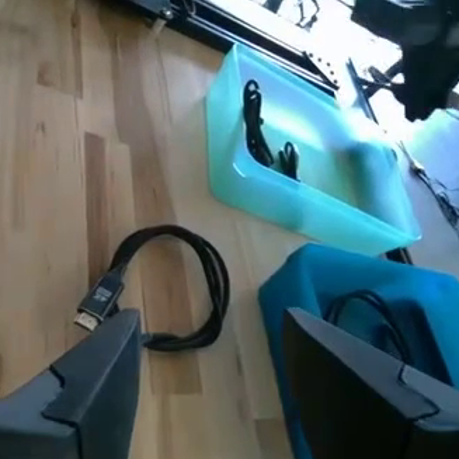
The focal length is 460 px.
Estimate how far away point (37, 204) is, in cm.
34.5
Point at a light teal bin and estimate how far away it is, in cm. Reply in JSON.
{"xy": [344, 205], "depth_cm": 45.9}
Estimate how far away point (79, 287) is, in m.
0.330
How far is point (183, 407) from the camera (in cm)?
32.7
